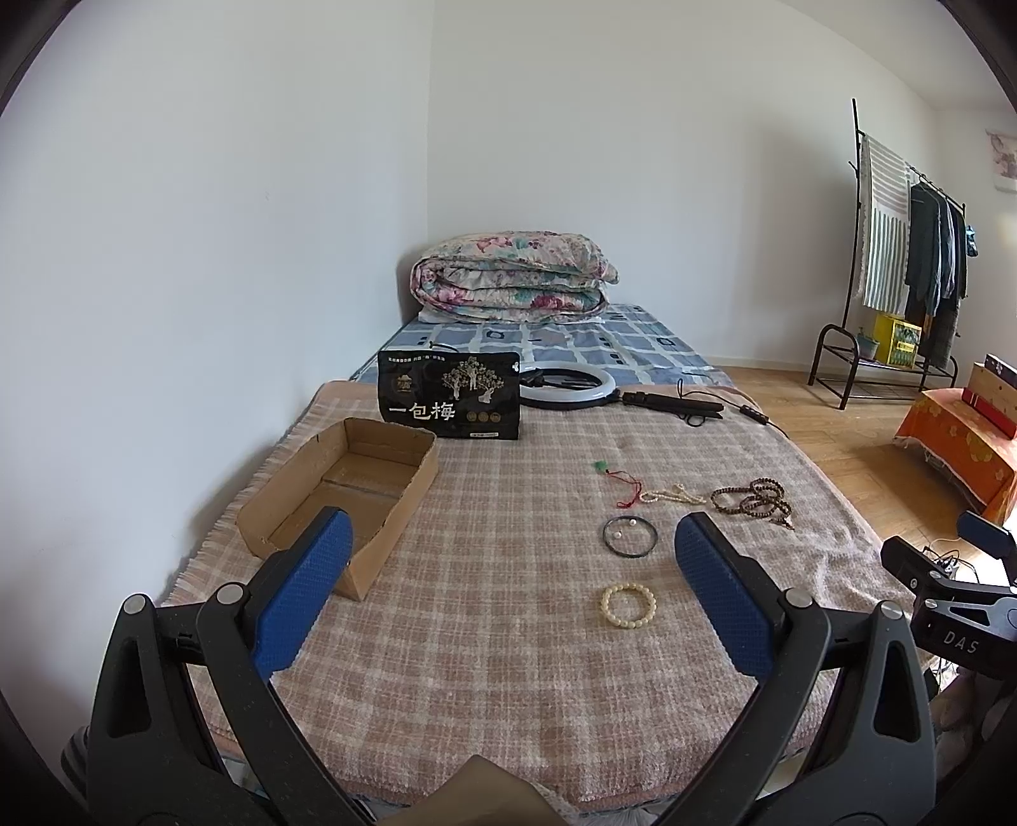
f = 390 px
the black printed bag est. width - 14.6 cm
the open cardboard box at (x=344, y=493) → the folded quilt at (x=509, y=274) length - 106.4 cm
